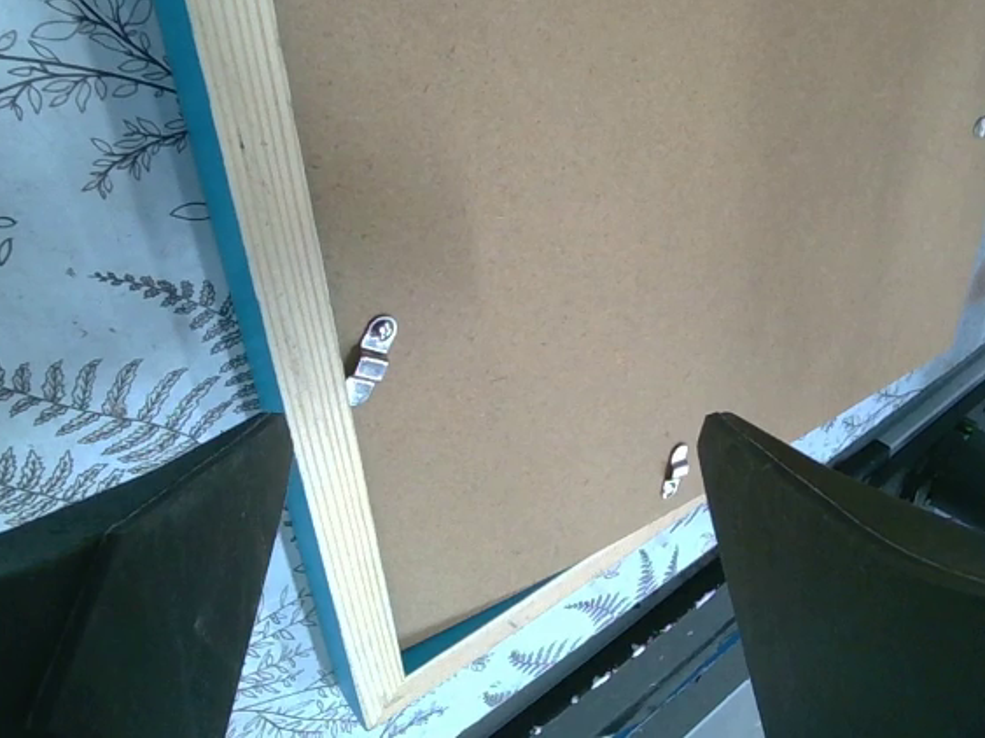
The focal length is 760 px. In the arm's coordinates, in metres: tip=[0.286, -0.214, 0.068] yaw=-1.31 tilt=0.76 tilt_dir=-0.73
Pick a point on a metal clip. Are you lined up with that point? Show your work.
Metal clip: at (368, 371)
Going straight down, the gripper lands at: (380, 332)
Offset right in the picture: about -0.005 m
Offset up in the picture: about -0.009 m
Picture right, in the arm's axes = (cos(yaw), sin(yaw)) = (cos(-1.31), sin(-1.31)) = (0.258, -0.966)
Picture up, in the arm's axes = (-sin(yaw), cos(yaw)) = (0.966, 0.258)
Move = offset right * picture right + offset up * picture up = -0.005 * (0.258, -0.966) + (-0.009) * (0.966, 0.258) = (-0.010, 0.003) m
Target = tip + move = (0.286, -0.214) + (-0.010, 0.003) = (0.276, -0.211) m
Distance to move = sqrt((-0.010)^2 + 0.003^2) = 0.010 m
Lined up (within 0.02 m)? 0.010 < 0.02, so yes
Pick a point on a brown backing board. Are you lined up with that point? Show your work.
Brown backing board: at (642, 98)
Going straight down, the gripper lands at: (380, 332)
Offset right in the picture: about 0.084 m
Offset up in the picture: about 0.045 m
Picture right, in the arm's axes = (cos(yaw), sin(yaw)) = (cos(-1.31), sin(-1.31)) = (0.258, -0.966)
Picture up, in the arm's axes = (-sin(yaw), cos(yaw)) = (0.966, 0.258)
Move = offset right * picture right + offset up * picture up = 0.084 * (0.258, -0.966) + 0.045 * (0.966, 0.258) = (0.065, -0.070) m
Target = tip + move = (0.286, -0.214) + (0.065, -0.070) = (0.351, -0.284) m
Distance to move = sqrt(0.065^2 + (-0.070)^2) = 0.096 m
Lined up (within 0.02 m)? 0.096 >= 0.02, so no
